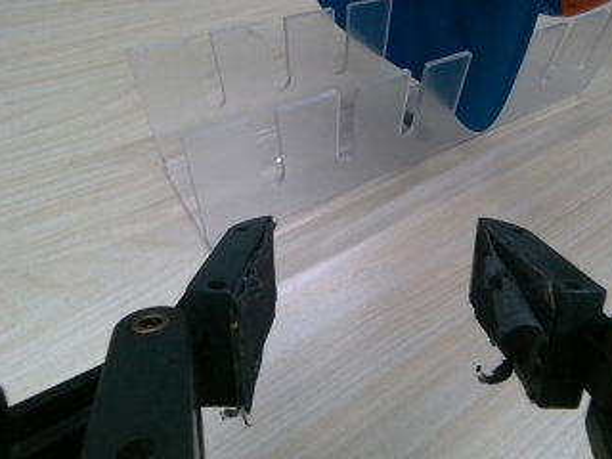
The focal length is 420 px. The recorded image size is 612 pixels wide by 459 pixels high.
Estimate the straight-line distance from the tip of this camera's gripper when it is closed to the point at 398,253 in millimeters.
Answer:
94

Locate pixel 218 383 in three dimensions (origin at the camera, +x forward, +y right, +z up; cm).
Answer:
(7.6, -1.6, -2.8)

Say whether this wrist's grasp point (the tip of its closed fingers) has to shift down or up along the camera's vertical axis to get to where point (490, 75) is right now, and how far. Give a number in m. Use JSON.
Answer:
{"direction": "up", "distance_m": 0.080}

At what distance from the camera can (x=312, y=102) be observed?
0.164m

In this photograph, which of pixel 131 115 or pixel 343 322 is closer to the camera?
pixel 343 322

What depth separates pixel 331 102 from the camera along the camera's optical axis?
6.66 inches

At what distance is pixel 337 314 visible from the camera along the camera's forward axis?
18.0 centimetres

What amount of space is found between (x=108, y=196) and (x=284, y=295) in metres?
0.108

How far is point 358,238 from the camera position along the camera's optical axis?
20.6 centimetres

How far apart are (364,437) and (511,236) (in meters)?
0.099

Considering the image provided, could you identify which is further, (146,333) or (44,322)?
(44,322)

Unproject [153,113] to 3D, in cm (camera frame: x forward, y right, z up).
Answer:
(20.6, -7.3, 5.6)

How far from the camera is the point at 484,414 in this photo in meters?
0.155

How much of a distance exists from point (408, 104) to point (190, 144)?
0.377 feet

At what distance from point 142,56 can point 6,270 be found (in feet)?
0.364

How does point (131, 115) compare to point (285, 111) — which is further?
point (131, 115)

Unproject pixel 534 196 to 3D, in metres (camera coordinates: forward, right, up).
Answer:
(0.228, 0.132, 0.019)

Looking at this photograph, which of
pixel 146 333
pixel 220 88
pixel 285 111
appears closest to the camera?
pixel 146 333

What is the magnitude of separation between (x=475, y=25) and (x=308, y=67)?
8.9 centimetres

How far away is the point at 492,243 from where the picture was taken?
9.2 cm

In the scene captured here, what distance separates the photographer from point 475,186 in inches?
9.08

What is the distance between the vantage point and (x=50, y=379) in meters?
0.161

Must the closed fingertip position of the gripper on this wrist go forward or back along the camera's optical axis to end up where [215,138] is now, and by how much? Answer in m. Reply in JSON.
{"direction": "forward", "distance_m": 0.041}

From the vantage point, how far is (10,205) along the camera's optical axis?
0.213 metres

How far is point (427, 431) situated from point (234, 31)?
19.0 cm

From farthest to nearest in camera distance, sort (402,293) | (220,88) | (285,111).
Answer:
(220,88), (402,293), (285,111)

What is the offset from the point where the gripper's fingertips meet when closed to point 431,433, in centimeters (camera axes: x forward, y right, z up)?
(3.9, 2.7, -6.9)
